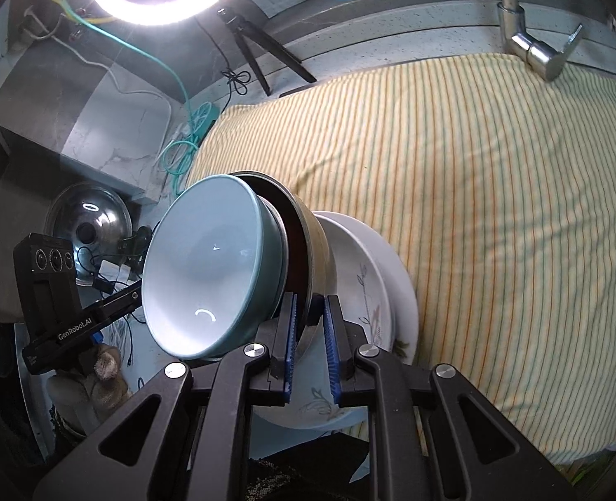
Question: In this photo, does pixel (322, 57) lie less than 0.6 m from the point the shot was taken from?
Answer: yes

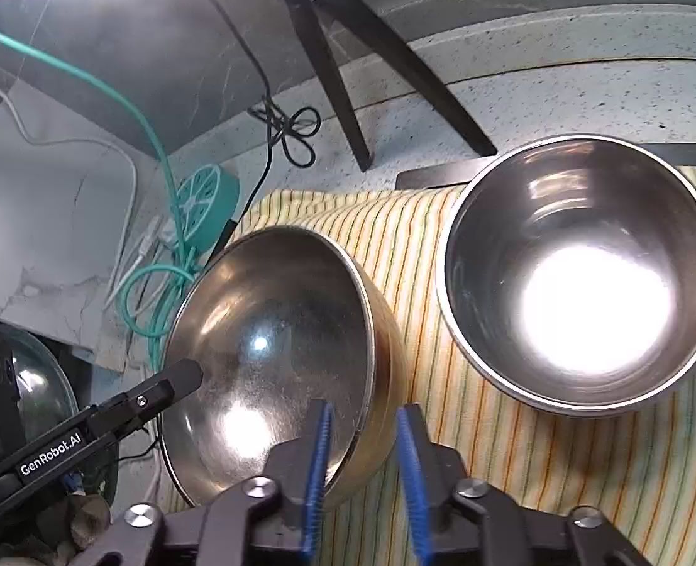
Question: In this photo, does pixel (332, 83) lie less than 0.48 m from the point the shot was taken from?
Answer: yes

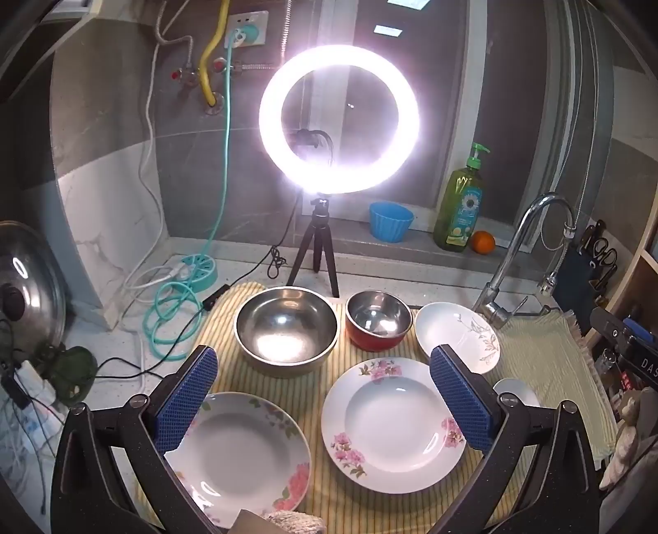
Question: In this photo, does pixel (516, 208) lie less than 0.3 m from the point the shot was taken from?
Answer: no

